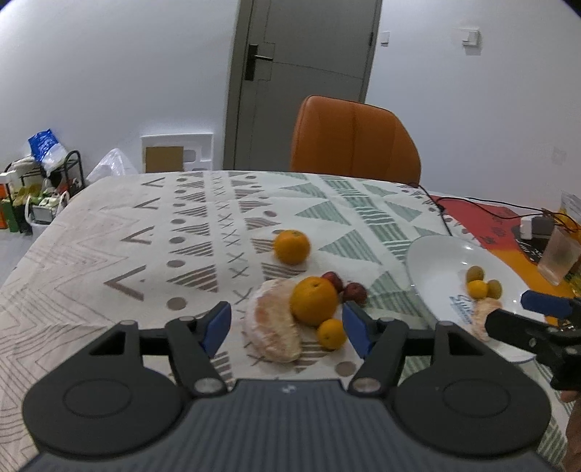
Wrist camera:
[request] How far is the orange chair at (353,140) from me, looking through this camera?
[reply] The orange chair at (353,140) appears at a camera distance of 79.5 centimeters.
[request] Which is nearer to us in this shot, the point at (373,327) or the lone orange at (291,247)?
[reply] The nearer to the camera, of the point at (373,327) and the lone orange at (291,247), is the point at (373,327).
[request] Depth ordering question: the desk at (109,232) in front of the small kumquat-like fruit at (331,334) relative to the camera? True or false?
[reply] False.
[request] What distance separates the big orange at (313,300) from the camera?
[reply] The camera sees the big orange at (313,300) at a depth of 21.4 centimeters.
